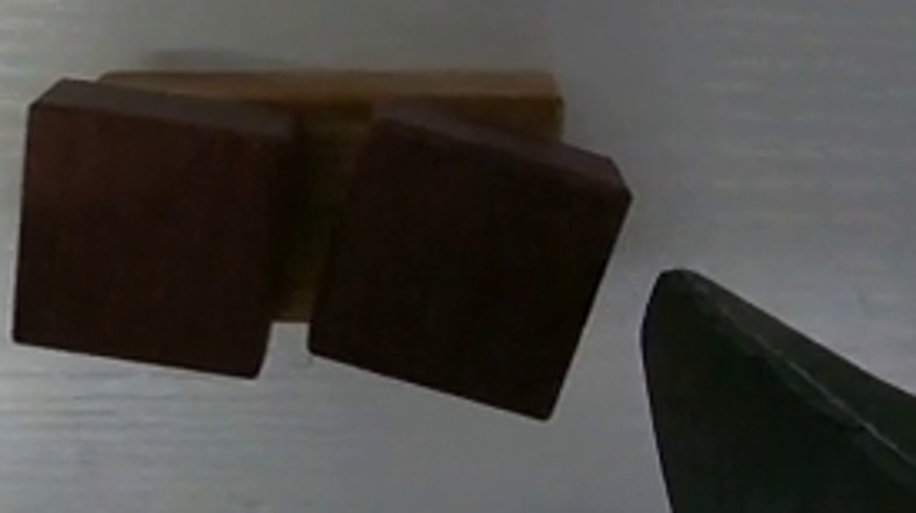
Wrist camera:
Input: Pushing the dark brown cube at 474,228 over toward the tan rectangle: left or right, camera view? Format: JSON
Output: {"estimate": "left"}
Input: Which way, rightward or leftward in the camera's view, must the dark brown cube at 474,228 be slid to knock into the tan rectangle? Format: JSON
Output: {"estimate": "leftward"}
